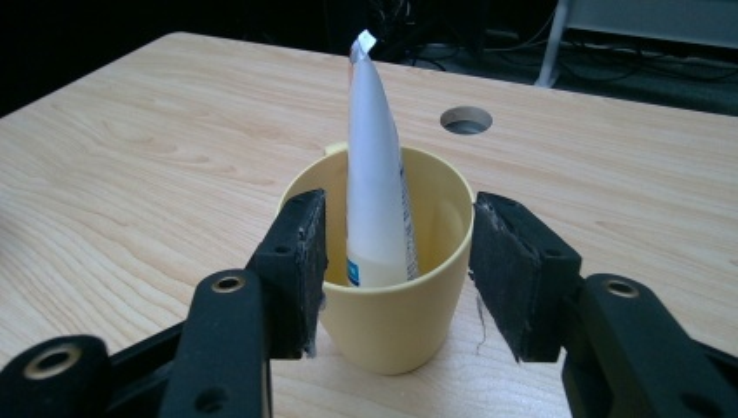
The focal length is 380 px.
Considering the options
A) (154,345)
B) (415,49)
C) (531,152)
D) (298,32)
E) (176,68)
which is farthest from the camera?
(415,49)

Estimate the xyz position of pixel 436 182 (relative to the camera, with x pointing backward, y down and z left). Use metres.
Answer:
(-0.186, -0.013, -0.033)

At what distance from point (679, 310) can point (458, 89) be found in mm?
281

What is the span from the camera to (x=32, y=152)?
420mm

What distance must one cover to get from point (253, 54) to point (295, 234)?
1.727 ft

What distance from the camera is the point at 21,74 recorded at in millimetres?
824

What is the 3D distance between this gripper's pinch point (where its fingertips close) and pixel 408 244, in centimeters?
5.9

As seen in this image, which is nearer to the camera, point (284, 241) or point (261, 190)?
point (284, 241)

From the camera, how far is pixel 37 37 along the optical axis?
83.5 centimetres

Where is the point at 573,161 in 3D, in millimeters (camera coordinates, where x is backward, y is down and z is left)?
(-313, -40, -171)

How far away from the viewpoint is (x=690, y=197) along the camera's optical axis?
27.3 centimetres

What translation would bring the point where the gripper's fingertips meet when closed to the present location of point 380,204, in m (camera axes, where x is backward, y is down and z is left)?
(-0.041, -0.008, 0.004)

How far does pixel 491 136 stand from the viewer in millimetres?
347

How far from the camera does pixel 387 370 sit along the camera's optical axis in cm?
20.2

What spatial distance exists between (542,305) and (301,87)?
42.8 cm

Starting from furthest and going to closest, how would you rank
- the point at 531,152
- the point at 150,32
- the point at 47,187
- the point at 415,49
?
1. the point at 415,49
2. the point at 150,32
3. the point at 47,187
4. the point at 531,152

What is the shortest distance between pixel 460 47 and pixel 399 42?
1.130 feet

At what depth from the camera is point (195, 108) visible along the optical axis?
0.445 m

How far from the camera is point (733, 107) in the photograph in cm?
143.2

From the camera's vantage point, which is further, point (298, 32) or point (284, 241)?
point (298, 32)

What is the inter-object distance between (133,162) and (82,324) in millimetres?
183

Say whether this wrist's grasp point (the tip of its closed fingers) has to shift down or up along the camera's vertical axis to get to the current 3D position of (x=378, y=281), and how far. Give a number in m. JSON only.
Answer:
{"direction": "down", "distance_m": 0.026}

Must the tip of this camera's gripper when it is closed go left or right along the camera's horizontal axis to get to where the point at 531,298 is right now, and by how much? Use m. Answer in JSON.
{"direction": "right", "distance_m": 0.023}

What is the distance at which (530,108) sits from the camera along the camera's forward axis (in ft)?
1.216

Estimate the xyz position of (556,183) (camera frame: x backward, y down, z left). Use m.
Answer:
(-0.296, -0.020, -0.148)

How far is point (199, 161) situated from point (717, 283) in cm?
41.4

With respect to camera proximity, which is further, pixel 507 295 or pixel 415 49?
pixel 415 49
